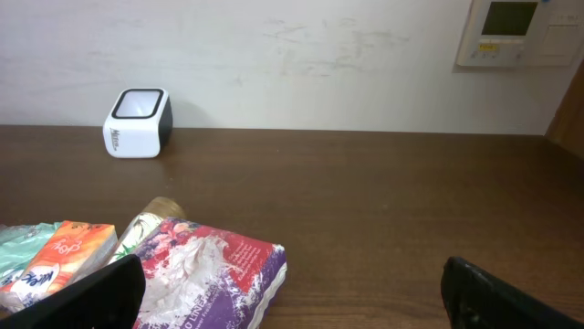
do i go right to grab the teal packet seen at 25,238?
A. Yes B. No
B
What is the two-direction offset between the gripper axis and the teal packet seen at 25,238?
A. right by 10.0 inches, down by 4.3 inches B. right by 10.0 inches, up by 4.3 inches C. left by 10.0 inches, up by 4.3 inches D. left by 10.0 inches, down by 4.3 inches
D
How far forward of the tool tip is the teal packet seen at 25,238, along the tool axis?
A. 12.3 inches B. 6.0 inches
B
